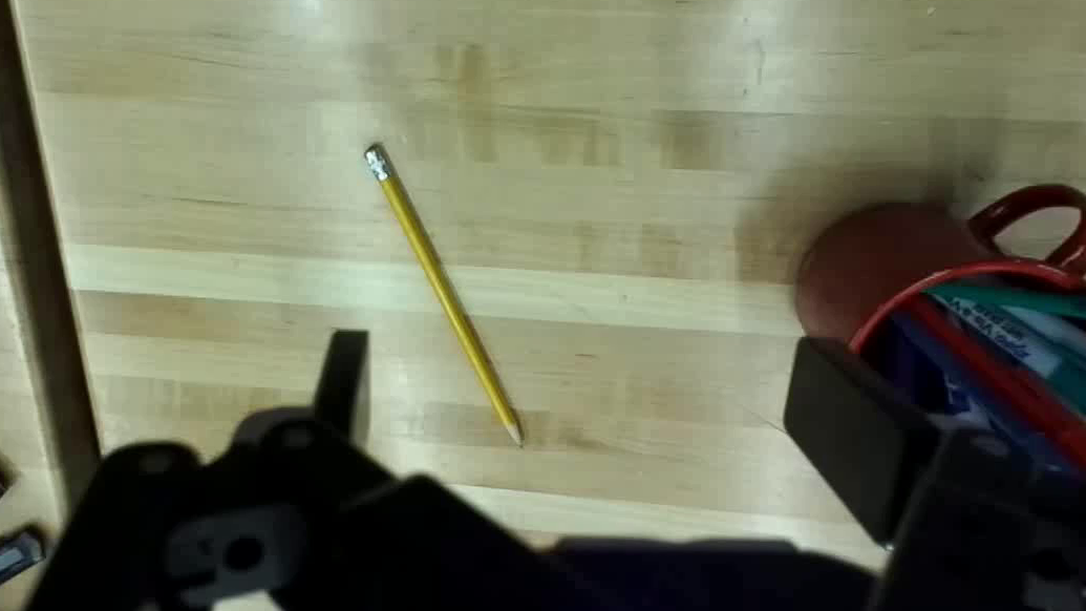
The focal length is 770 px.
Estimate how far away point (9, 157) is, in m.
0.40
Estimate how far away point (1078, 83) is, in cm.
30.7
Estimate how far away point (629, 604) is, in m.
0.08
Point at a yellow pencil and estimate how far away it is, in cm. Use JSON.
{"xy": [378, 161], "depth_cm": 35.7}
